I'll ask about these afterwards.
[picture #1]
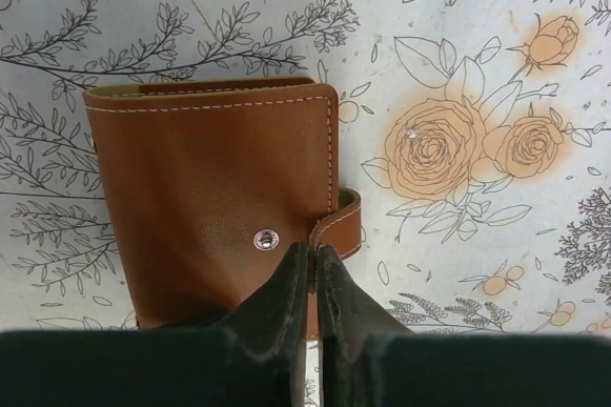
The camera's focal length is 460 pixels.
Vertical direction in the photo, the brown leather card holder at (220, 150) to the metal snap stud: down.
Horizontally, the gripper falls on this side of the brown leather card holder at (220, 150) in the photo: right
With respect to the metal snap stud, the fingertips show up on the right side of the frame.
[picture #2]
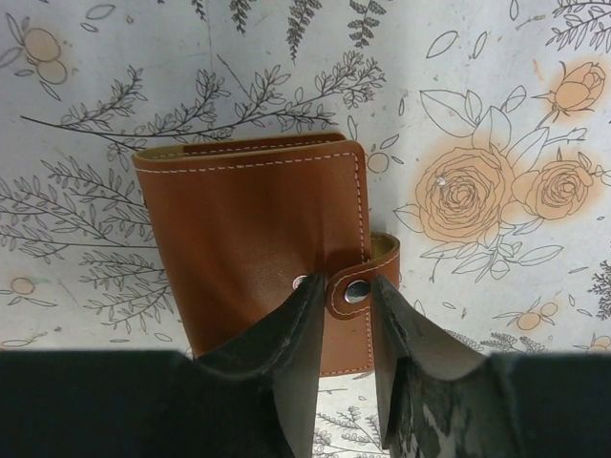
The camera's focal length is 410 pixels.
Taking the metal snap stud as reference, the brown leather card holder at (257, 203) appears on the left side in the photo.
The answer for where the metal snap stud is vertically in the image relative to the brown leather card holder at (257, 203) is down.
